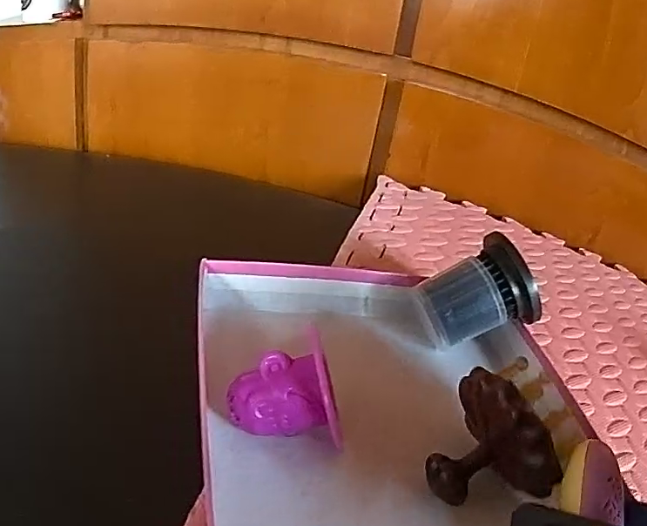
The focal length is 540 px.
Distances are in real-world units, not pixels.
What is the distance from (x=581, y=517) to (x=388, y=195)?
398 millimetres

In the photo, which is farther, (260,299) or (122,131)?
(122,131)

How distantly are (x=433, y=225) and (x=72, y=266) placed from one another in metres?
0.310

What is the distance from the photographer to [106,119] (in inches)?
25.10

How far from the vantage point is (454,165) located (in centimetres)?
55.6

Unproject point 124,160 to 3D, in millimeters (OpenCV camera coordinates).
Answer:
(-234, -134, 615)

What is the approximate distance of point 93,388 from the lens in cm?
26.8

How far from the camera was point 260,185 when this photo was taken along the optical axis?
0.582 metres

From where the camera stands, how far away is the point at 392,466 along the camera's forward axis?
225mm

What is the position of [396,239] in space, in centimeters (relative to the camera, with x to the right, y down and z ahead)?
(6.0, -2.1, 44.1)

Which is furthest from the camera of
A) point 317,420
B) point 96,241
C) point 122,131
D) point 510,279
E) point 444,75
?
point 122,131

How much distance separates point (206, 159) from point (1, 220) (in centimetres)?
25.5

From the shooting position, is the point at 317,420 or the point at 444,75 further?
the point at 444,75

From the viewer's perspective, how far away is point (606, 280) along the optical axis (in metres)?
0.489

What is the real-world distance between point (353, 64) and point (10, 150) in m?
0.460

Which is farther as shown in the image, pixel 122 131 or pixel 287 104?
pixel 122 131

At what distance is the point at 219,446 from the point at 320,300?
11.9 cm

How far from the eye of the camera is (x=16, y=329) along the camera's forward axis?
30.9cm

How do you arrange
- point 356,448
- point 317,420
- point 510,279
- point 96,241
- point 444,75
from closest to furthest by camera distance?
point 317,420, point 356,448, point 510,279, point 96,241, point 444,75

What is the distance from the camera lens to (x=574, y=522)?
6.07 inches

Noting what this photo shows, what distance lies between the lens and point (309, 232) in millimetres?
487

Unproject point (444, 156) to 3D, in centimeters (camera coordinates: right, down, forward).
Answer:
(12.7, -11.7, 55.4)

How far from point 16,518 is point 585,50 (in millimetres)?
583
